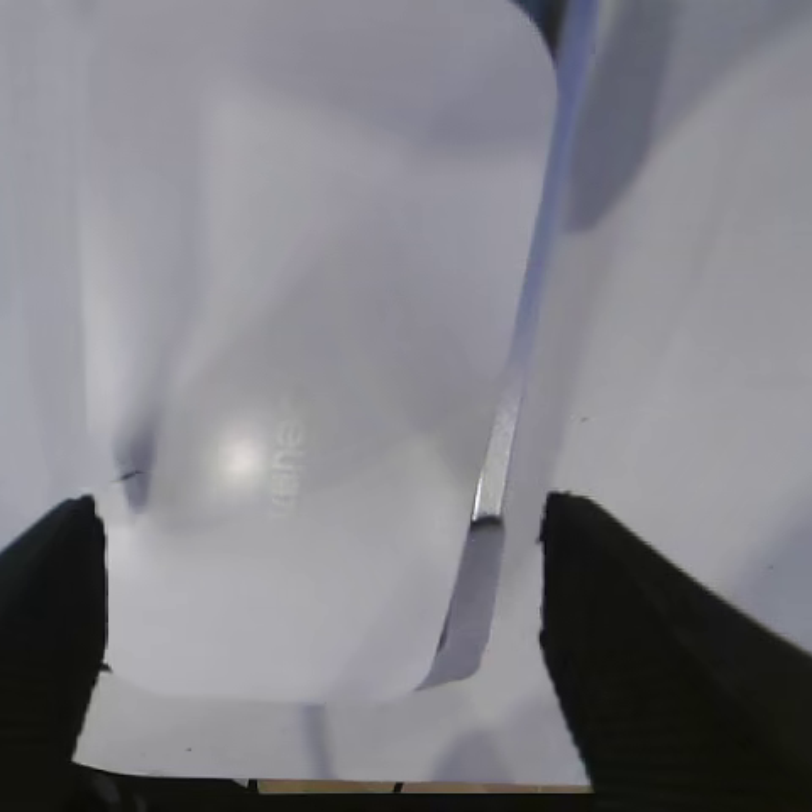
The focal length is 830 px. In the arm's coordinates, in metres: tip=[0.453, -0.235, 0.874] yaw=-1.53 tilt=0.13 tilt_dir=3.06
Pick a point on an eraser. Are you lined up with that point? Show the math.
Eraser: pixel (325, 339)
Spot straight below the gripper: (320, 485)
Offset right in the image ≈ 0.000 m
Offset up in the image ≈ 0.026 m
Image right, in the arm's axes = (cos(yaw), sin(yaw)) = (cos(-1.53), sin(-1.53)) = (0.041, -0.999)
Image up, in the arm's axes = (-sin(yaw), cos(yaw)) = (0.999, 0.041)
Move = offset right * image right + offset up * image up = 0.000 * (0.041, -0.999) + 0.026 * (0.999, 0.041) = (0.026, 0.001) m
Target = tip + move = (0.453, -0.235) + (0.026, 0.001) = (0.479, -0.234) m
Distance to move = sqrt(0.026^2 + 0.001^2) = 0.026 m
Lined up (within 0.02 m)? 0.026 >= 0.02, so no
